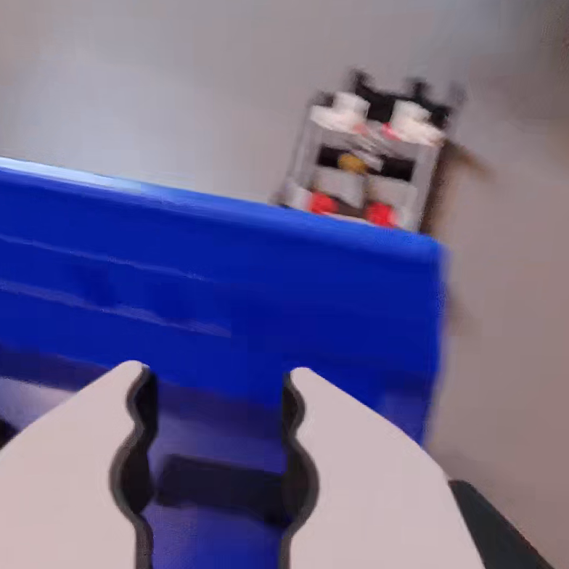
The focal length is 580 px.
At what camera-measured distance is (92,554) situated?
7.0cm

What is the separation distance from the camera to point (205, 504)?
19.6 cm

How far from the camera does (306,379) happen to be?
0.119m

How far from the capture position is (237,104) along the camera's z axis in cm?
28.2

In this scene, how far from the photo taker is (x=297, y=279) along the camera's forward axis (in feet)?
0.476

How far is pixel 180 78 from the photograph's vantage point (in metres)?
0.289

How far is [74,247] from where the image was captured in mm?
155

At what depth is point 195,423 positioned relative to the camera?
21.0 centimetres

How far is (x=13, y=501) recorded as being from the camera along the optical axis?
0.078 metres
